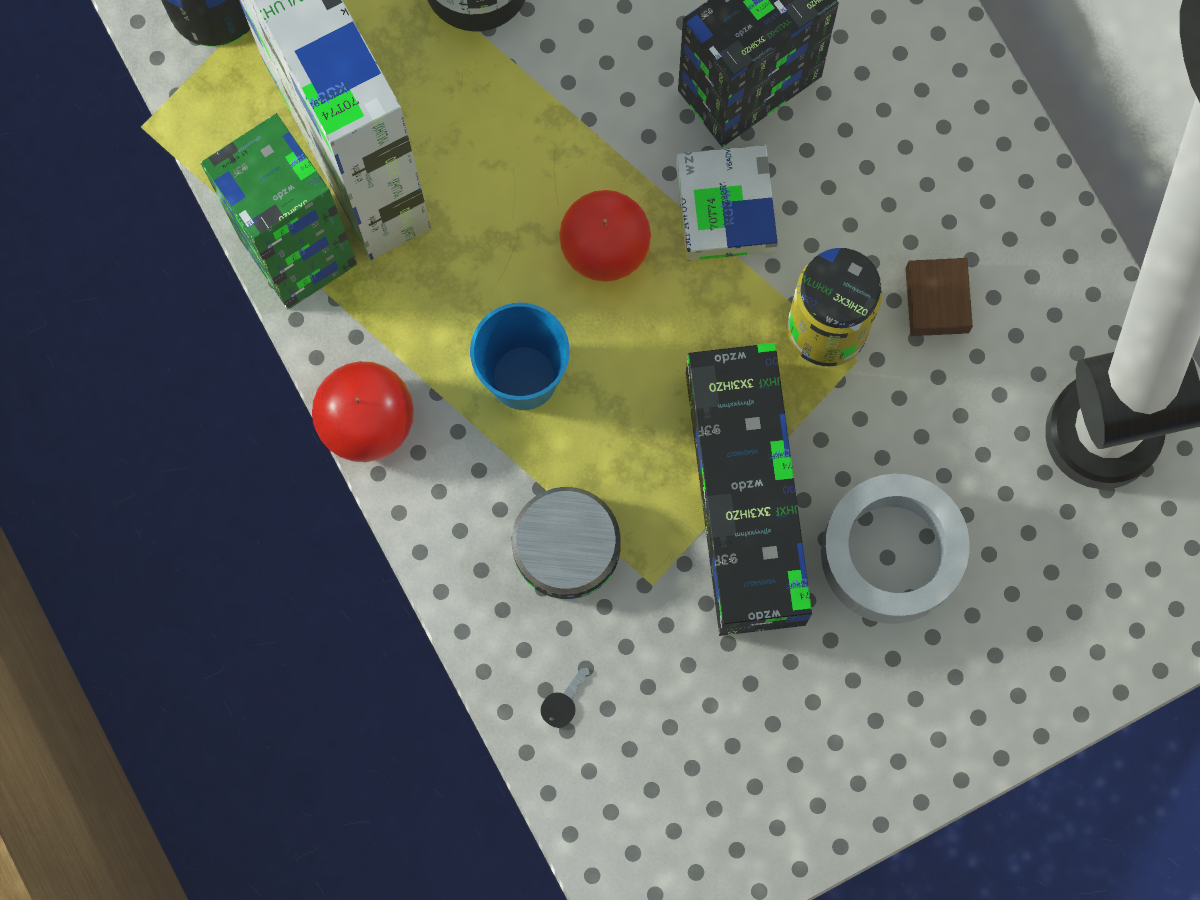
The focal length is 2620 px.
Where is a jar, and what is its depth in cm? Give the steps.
Position in the image: (834, 307)
Endpoints: (794, 296), (874, 318)
Size in pixels = √((874 − 794)² + (318 − 296)²) = 83 px
True size ≈ 6.2 cm
Depth = focal length × true size / size in pixels = 2620 × 6.2 / 83 = 195.7 cm
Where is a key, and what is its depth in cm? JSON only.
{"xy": [562, 703], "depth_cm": 204.7}
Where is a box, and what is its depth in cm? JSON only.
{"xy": [751, 58], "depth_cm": 197.4}
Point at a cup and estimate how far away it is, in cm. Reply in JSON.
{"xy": [520, 354], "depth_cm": 210.1}
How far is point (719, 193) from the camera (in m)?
2.10
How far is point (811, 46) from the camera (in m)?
2.04
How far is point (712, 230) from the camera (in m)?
2.09
